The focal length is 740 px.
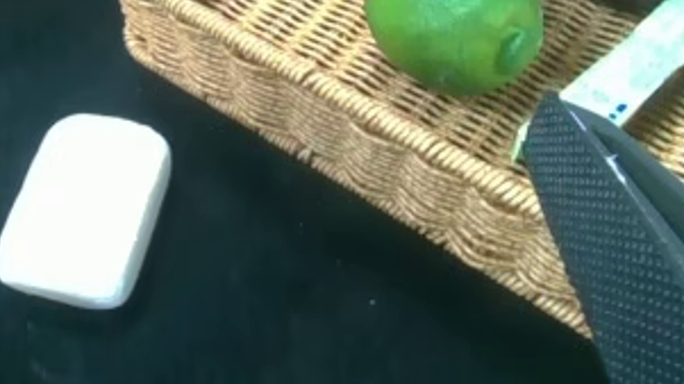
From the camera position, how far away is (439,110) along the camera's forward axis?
0.359 m

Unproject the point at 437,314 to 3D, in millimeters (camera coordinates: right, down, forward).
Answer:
(37, 50, 317)

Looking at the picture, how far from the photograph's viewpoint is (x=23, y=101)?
14.10 inches

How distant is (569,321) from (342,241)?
0.094m

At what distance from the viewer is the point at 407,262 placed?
0.327 m

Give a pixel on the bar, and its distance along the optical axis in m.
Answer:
[87, 207], 0.309 m

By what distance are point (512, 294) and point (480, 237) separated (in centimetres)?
3.5

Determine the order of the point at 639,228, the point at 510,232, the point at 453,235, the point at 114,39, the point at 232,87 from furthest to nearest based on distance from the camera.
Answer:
1. the point at 114,39
2. the point at 232,87
3. the point at 453,235
4. the point at 510,232
5. the point at 639,228

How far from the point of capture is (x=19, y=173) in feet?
1.110

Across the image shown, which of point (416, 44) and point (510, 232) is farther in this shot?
point (416, 44)

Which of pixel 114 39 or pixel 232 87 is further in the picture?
pixel 114 39

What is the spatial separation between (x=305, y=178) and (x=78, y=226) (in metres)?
0.105

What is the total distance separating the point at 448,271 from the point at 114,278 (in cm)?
14.0

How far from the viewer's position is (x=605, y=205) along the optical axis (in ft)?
0.386

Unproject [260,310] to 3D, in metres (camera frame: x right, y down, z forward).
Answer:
(-0.035, 0.049, 0.313)

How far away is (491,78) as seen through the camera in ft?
1.051

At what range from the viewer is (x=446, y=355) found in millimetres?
309

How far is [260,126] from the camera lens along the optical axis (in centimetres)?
34.8
